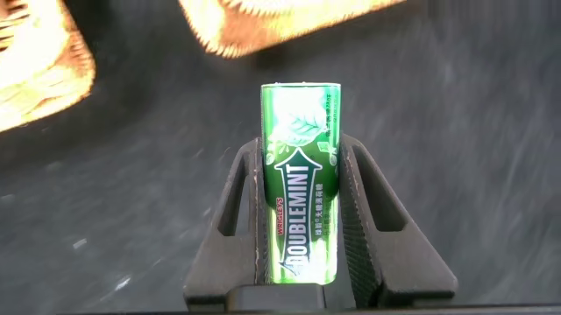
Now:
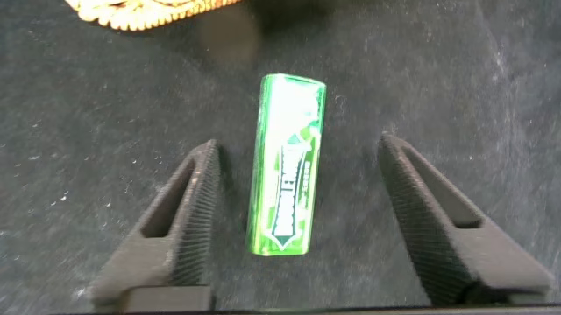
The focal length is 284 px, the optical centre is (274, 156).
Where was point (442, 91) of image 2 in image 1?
[412, 91]
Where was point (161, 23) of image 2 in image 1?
[250, 51]
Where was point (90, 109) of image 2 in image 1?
[212, 102]
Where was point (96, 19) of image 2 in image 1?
[216, 51]
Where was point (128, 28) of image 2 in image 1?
[231, 55]
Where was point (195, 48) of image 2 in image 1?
[266, 66]
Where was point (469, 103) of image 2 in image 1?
[431, 99]
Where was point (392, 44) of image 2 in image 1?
[379, 62]
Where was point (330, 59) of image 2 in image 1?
[342, 72]
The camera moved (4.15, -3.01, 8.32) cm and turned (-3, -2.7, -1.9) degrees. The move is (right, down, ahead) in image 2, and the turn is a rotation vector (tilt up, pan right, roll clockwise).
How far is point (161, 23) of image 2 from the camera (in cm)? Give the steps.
In image 1: (250, 51)
Lens distortion: small
Corrected for the turn = (250, 51) rotated by (3, 2.7, 1.9) degrees = (267, 34)
Disparity in x = 267 - 161 = 106 px
Pixels from centre = 267 - 274 = -7 px
Depth = (focal length · move right - pixels from centre · move ahead) / disparity = (284 · 4.15 - (-7) · 8.32) / 106 = (1178.6 - (-58.24)) / 106 = 1236.84 / 106 = 11.7 cm
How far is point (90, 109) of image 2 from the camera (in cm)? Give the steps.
In image 1: (212, 102)
Lens distortion: small
Corrected for the turn = (212, 102) rotated by (3, 2.7, 1.9) degrees = (227, 85)
Disparity in x = 227 - 90 = 137 px
Pixels from centre = 227 - 274 = -47 px
Depth = (focal length · move right - pixels from centre · move ahead) / disparity = (284 · 4.15 - (-47) · 8.32) / 137 = (1178.6 - (-391.04)) / 137 = 1569.64 / 137 = 11.5 cm
